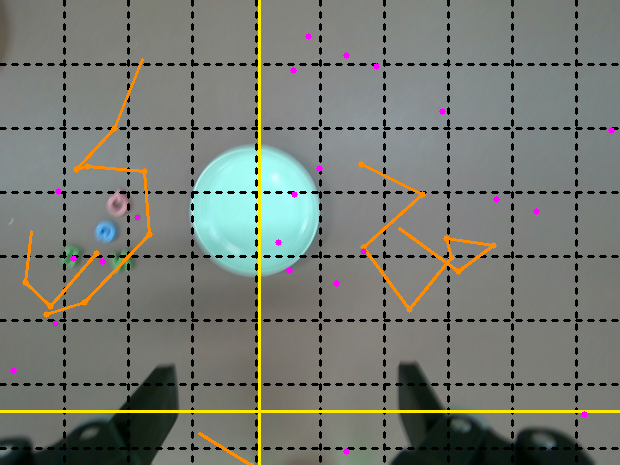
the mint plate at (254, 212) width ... 199 millimetres
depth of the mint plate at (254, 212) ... 599 millimetres
